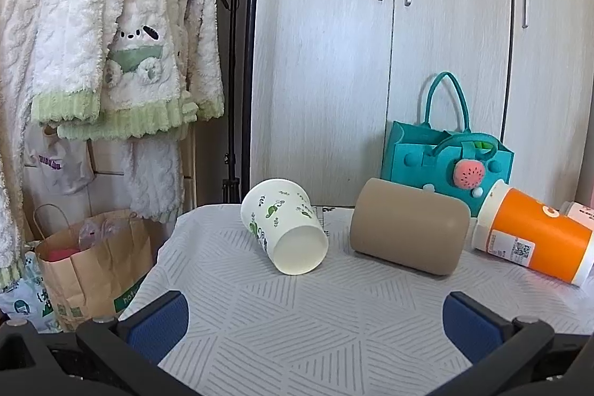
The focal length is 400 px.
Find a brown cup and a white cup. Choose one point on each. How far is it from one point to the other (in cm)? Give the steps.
Brown cup: pixel (411, 227), depth: about 35.1 cm
White cup: pixel (278, 213), depth: about 35.2 cm
Gap across the image: about 12.0 cm
Depth gap = 35.2 - 35.1 = 0.1 cm
Straight-line distance = sqrt(gap across the image^2 + depth gap^2) = sqrt(12.0^2 + 0.1^2) = 12.0 cm
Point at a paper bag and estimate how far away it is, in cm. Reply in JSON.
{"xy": [94, 283], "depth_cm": 83.2}
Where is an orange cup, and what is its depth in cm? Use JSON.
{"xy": [518, 230], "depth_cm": 36.5}
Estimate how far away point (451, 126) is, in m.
0.99
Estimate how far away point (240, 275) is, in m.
0.34
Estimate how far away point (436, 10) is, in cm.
90.7
